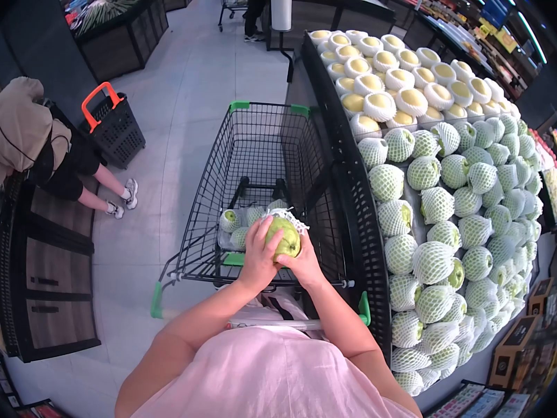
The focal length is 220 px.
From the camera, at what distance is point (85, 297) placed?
1018 mm

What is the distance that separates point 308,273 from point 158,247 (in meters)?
1.323

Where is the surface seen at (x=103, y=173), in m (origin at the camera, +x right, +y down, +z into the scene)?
(-1.137, -0.234, 1.036)

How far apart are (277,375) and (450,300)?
1.395 feet

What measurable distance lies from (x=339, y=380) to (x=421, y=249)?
13.39 inches

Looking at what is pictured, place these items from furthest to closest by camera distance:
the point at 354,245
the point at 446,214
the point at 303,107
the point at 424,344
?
the point at 303,107
the point at 354,245
the point at 446,214
the point at 424,344

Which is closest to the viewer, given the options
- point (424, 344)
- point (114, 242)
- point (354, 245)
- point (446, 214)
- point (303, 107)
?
point (424, 344)

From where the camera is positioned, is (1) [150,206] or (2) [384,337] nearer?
(2) [384,337]

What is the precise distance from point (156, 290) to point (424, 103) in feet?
2.966

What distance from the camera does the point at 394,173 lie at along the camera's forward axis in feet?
1.598

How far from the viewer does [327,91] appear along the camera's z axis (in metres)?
0.718

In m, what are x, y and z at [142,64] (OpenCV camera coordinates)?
(-1.803, -1.943, 1.954)

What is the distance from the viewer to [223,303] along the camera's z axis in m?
0.379

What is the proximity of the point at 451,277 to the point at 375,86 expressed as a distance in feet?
1.964

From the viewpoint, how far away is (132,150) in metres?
1.415

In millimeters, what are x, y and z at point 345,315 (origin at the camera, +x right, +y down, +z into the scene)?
(138, 218, 385)

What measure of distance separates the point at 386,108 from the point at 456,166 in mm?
269

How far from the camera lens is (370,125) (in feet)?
1.849

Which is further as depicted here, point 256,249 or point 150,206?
point 150,206

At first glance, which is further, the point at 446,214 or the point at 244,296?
the point at 446,214

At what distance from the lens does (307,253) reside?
42.1cm

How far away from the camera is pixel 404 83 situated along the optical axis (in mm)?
529

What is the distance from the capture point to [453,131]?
1.428 feet
